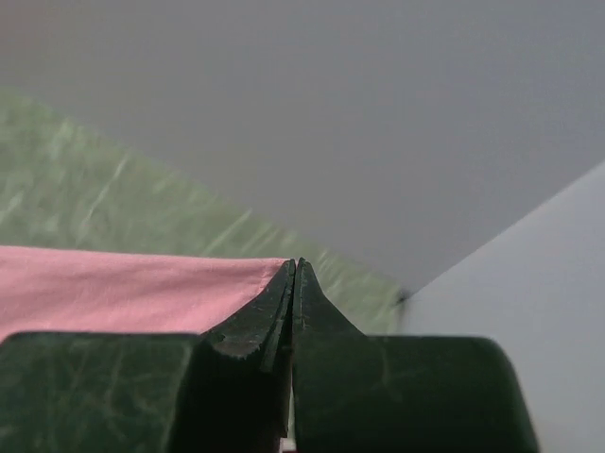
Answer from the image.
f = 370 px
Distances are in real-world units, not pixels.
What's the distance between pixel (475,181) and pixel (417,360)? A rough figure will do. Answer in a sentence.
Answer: Measured in 3D, the distance from pixel (475,181) to pixel (417,360) is 542 mm.
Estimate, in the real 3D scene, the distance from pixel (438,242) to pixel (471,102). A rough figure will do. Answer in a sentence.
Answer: The real-world distance between pixel (438,242) and pixel (471,102) is approximately 256 mm.
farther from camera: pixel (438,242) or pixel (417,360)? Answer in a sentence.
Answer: Of pixel (438,242) and pixel (417,360), the camera is farther from pixel (438,242).
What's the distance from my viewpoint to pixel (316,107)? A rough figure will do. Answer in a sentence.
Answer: Seen from the camera, pixel (316,107) lies at a depth of 510 mm.
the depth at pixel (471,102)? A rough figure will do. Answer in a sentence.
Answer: Pixel (471,102) has a depth from the camera of 444 mm.
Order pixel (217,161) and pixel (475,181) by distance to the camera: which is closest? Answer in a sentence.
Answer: Comparing how far pixel (217,161) and pixel (475,181) are from the camera, the nearer is pixel (475,181).
